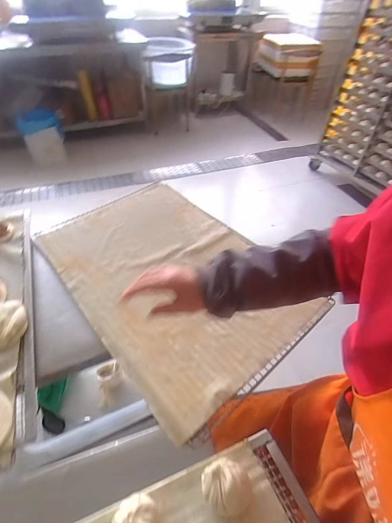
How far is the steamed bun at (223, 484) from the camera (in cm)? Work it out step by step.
Edge pixels: (226, 456), (226, 519)
Actual size ≈ 7.5 cm
Size in pixels = 519 - 456 = 63 px
Focal length ≈ 290 px
Depth = focal length · actual size / size in pixels = 290 · 7.5 / 63 = 34.5 cm
